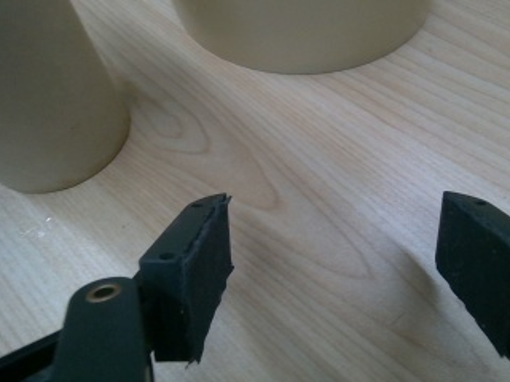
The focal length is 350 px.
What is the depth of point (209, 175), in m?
0.129
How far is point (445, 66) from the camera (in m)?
0.153
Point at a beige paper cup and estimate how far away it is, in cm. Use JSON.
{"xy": [282, 35], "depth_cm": 13.3}
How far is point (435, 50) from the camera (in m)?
0.158
